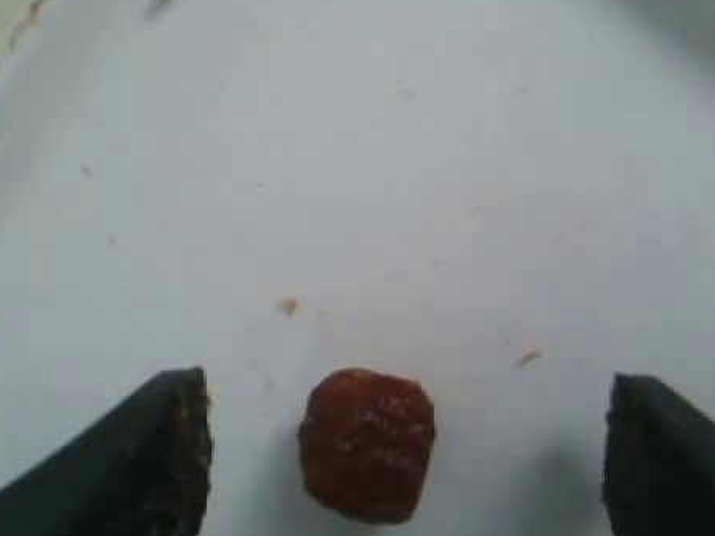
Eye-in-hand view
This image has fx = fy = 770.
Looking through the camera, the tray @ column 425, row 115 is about 14.3 cm away.
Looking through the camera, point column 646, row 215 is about 13.1 cm away.
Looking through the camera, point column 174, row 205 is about 16.1 cm away.
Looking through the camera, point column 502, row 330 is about 14.0 cm away.
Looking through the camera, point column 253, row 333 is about 15.7 cm away.
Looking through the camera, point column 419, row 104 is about 14.3 cm away.
